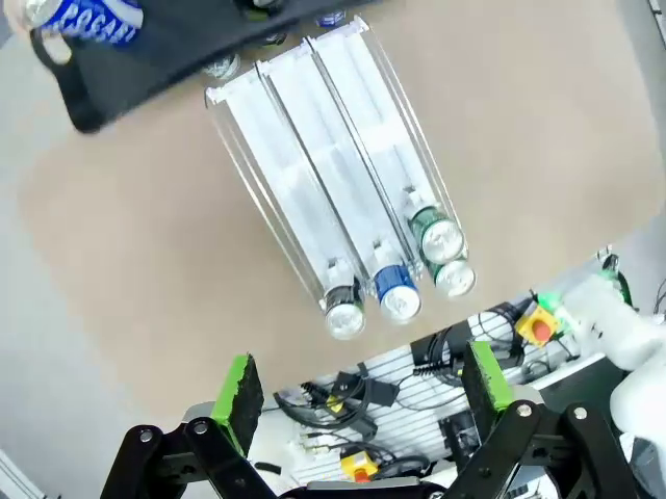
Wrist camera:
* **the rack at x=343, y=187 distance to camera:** 54 cm
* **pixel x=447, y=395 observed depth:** 85 cm
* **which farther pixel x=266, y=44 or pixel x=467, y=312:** pixel x=467, y=312
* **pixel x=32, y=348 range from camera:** 104 cm
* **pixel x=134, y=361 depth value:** 66 cm
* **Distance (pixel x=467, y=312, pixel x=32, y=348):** 141 cm
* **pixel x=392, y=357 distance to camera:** 81 cm
